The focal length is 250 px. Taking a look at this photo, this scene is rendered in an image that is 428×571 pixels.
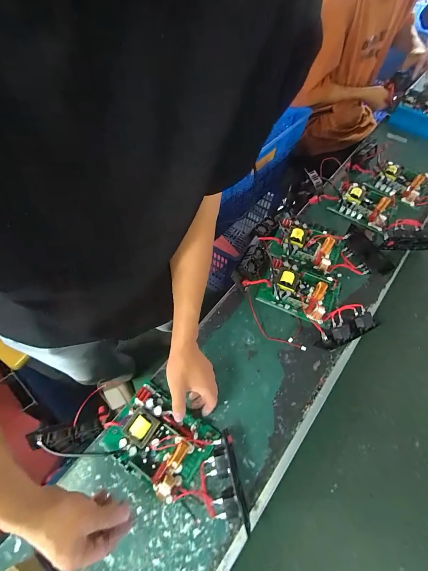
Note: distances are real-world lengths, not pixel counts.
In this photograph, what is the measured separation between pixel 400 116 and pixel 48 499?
4.544ft

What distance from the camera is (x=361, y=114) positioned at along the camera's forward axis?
1077mm

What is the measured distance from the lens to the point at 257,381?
503 millimetres

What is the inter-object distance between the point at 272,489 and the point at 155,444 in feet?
0.70

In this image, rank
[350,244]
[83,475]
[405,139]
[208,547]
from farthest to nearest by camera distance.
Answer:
1. [405,139]
2. [350,244]
3. [83,475]
4. [208,547]

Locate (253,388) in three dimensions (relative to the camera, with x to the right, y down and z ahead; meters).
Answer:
(0.078, 0.205, 0.497)

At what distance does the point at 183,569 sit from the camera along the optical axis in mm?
376

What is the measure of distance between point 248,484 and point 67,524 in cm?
27.1

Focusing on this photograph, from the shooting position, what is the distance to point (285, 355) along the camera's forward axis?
52.7 cm

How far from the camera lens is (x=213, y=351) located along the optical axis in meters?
0.53

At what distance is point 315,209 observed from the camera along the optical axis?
27.92 inches

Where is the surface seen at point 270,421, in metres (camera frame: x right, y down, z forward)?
(0.105, 0.256, 0.469)

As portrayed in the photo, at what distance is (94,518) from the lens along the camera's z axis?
333 millimetres

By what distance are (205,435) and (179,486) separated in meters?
0.09

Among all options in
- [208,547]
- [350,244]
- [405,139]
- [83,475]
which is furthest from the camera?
[405,139]

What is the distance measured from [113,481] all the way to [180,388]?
20.3cm

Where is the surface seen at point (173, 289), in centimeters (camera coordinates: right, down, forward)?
(-6.7, 0.6, 41.5)

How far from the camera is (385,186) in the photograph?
2.449 ft

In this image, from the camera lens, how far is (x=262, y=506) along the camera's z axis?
0.41m

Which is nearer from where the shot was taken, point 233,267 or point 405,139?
point 233,267

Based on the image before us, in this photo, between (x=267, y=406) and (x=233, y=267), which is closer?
(x=267, y=406)

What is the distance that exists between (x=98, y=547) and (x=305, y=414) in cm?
36.9

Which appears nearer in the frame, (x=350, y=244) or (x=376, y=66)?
(x=350, y=244)
